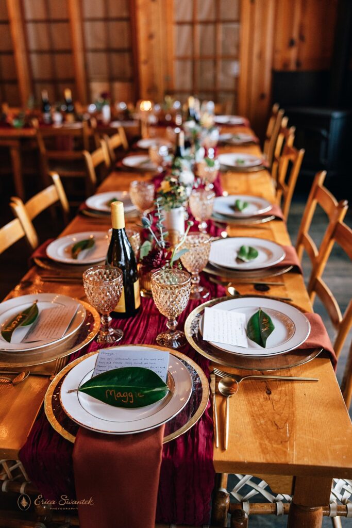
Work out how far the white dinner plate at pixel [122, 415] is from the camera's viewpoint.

138.2 cm

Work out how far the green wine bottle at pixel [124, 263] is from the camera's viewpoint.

181.1 cm

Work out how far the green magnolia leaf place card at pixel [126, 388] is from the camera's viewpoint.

141.5 cm

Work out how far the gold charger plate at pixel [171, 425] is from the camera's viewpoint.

137.3 cm

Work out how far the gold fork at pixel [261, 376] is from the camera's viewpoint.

152.2 cm

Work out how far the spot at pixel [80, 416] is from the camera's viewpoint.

137.4 cm

